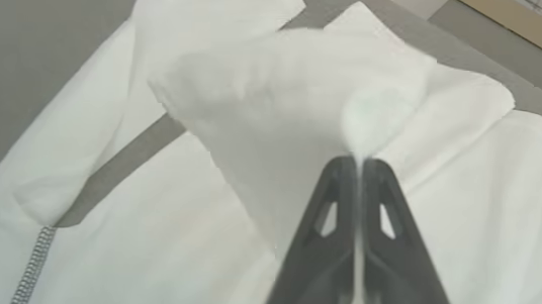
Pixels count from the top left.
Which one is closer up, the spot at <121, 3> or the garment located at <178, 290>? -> the garment located at <178, 290>
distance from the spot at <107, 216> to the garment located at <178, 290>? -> around 69 mm
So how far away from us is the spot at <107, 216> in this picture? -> around 331 mm
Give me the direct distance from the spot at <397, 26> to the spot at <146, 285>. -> around 290 mm
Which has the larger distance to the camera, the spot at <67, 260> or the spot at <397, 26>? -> the spot at <397, 26>
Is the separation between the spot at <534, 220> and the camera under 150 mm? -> no
